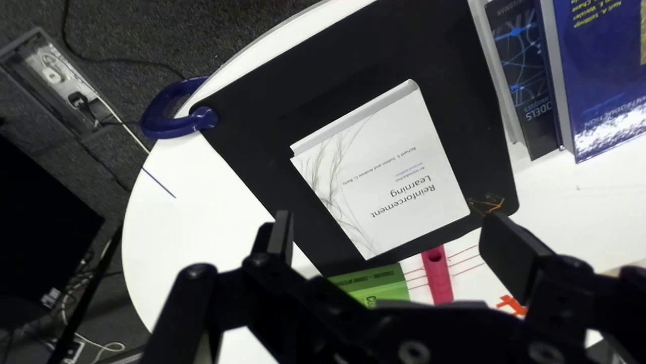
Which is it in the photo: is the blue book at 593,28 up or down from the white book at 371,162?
Up.
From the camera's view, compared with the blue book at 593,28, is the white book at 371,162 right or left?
Left.
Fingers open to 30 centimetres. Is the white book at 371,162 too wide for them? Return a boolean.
False
